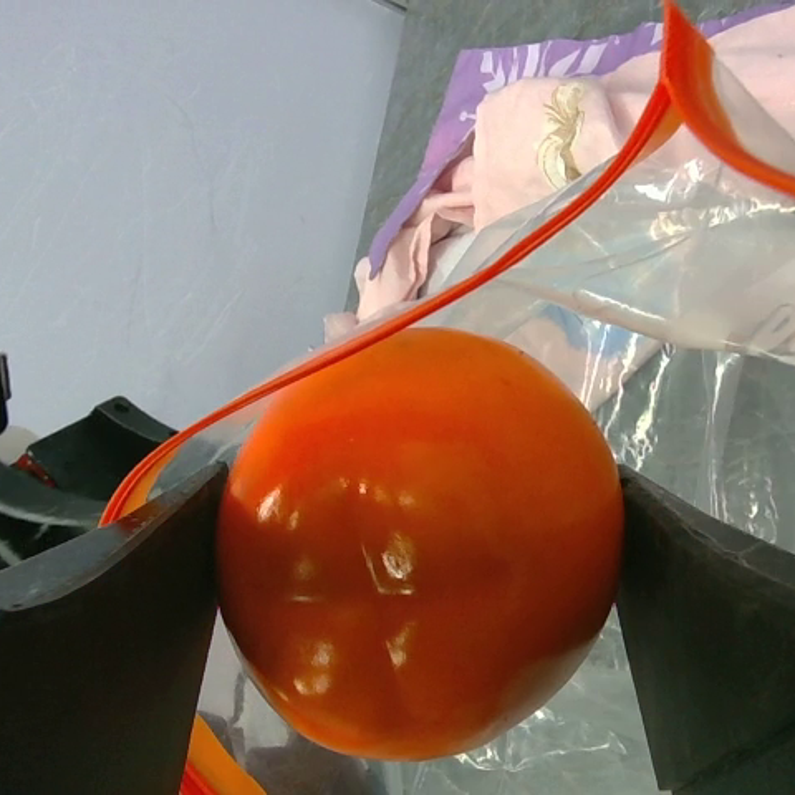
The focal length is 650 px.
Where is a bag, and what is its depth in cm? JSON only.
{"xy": [747, 313], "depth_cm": 23.0}
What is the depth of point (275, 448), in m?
0.110
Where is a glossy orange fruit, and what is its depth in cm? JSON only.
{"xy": [423, 514], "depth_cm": 10.1}
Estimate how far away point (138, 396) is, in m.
0.699
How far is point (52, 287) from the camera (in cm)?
65.3
